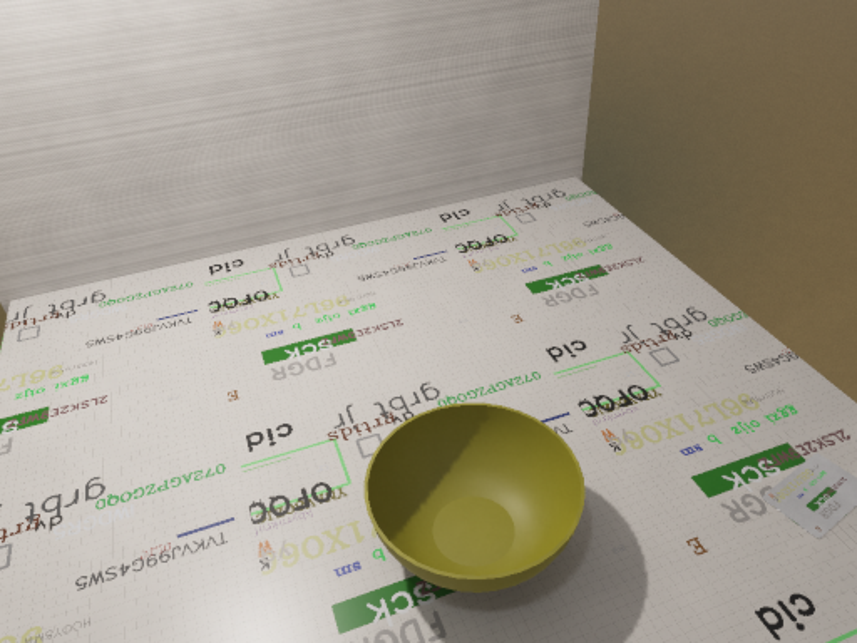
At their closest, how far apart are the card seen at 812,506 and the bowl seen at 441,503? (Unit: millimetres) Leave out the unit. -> 181
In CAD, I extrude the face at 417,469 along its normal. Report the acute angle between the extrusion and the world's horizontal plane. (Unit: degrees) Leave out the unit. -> 37
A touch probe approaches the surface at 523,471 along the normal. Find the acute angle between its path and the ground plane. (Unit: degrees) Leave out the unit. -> 40
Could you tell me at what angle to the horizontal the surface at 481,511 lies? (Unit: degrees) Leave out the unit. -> 0
